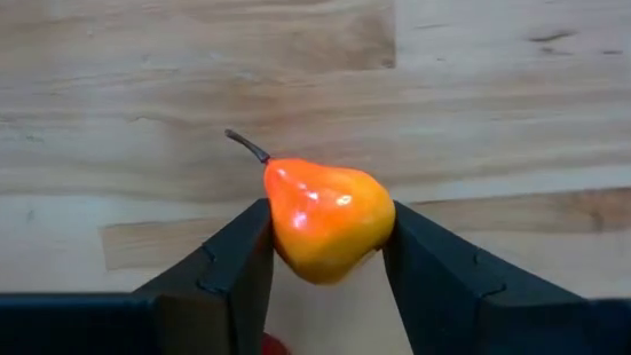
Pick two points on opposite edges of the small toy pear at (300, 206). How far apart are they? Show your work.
Physical size ≈ 2.5 cm
Edge pixels: (284, 259), (314, 163)
Size in pixels = sqrt((314 - 284)^2 + (259 - 163)^2) = 101 px
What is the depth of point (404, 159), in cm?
11.9
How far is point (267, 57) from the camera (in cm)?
11.0
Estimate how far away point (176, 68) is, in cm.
11.0
